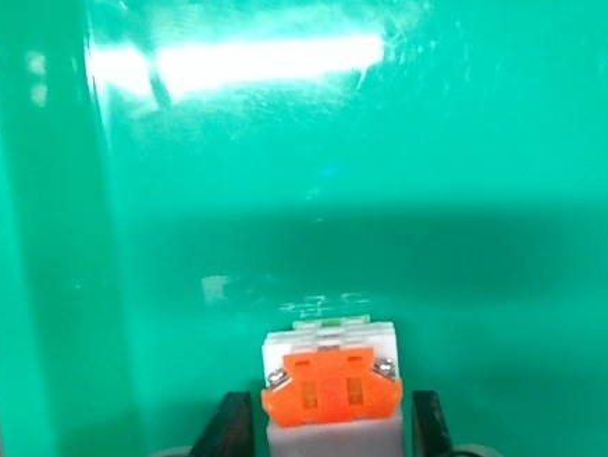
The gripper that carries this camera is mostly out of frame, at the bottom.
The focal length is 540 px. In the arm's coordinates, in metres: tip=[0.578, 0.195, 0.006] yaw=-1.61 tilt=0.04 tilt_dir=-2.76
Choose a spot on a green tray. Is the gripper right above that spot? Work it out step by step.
Green tray: pixel (498, 128)
Where the gripper would land: (332, 444)
Error right in the image ≈ 0.051 m
Error up in the image ≈ 0.094 m
Image right, in the arm's axes = (cos(yaw), sin(yaw)) = (cos(-1.61), sin(-1.61)) = (-0.039, -0.999)
Image up, in the arm's axes = (-sin(yaw), cos(yaw)) = (0.999, -0.039)
Move = error right × image right + error up × image up = 0.051 × (-0.039, -0.999) + 0.094 × (0.999, -0.039) = (0.092, -0.055) m
New position = tip + move = (0.578, 0.195) + (0.092, -0.055) = (0.670, 0.140) m
Length of the move = √(0.092² + (-0.055)²) = 0.107 m
Lined up (within 0.02 m)? 0.107 ≥ 0.02, so no
